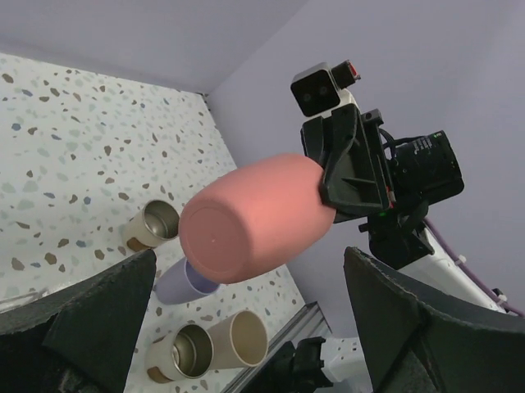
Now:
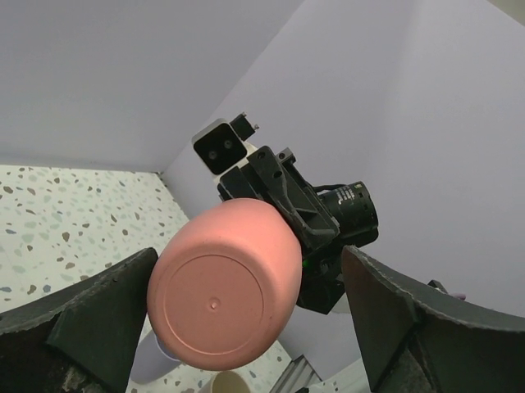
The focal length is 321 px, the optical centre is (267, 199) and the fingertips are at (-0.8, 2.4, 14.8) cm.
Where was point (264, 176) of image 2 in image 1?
[336, 135]
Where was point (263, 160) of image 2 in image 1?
[344, 118]
